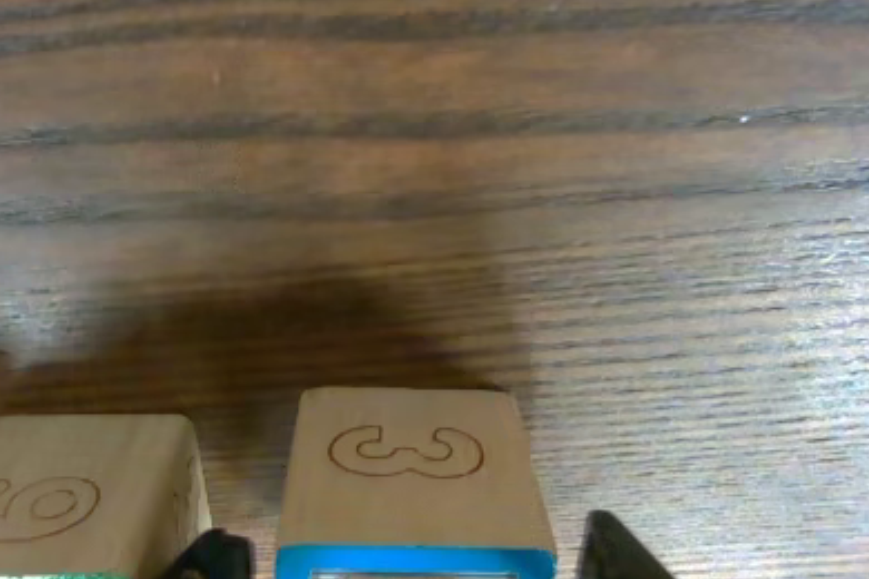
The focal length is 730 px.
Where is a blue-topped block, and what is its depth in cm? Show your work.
Location: (415, 573)
Edge pixels: (281, 548), (553, 548)
Size in pixels = 553 - 281 = 272 px
Actual size ≈ 2.8 cm
Distance from the camera = focal length × actual size / size in pixels = 730 × 2.8 / 272 = 7.5 cm
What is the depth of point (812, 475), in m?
0.110
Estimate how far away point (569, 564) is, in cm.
11.8
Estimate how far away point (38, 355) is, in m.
0.100
